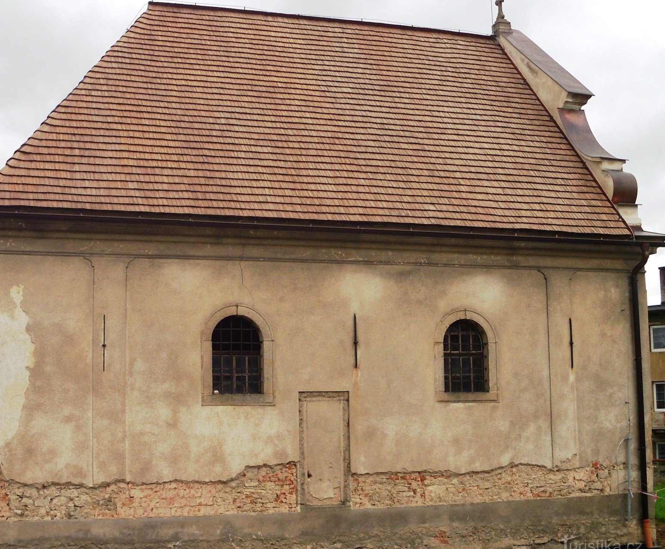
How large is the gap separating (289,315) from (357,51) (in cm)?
663

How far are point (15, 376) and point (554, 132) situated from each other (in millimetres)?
10744

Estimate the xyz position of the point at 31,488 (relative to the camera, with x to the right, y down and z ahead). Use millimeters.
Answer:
(-4023, 2870, 11138)

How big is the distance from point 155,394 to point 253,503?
6.94 ft

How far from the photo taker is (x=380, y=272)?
13.2 m

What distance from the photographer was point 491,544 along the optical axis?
43.1ft

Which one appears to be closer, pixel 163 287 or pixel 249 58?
pixel 163 287

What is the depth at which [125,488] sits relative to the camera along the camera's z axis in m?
11.5

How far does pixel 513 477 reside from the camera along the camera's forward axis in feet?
44.0

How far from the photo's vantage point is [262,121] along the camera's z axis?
46.9 feet

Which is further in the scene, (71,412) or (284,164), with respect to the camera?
(284,164)

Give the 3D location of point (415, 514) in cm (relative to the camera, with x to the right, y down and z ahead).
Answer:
(126, 364, 1279)

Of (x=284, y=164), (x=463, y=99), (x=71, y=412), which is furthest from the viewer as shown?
(x=463, y=99)

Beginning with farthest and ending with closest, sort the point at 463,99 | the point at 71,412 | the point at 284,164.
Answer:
the point at 463,99 → the point at 284,164 → the point at 71,412

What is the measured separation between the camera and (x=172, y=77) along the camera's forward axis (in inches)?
569

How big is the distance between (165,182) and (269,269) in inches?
79.5

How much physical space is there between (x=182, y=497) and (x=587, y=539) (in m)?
6.62

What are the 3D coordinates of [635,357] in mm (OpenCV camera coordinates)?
(5104, 1404, 14386)

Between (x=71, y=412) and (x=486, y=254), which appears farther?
(x=486, y=254)

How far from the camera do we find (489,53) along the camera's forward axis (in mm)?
18179

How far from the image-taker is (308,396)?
1260cm

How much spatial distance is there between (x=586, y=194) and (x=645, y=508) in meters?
5.42

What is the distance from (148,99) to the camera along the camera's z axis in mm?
13867
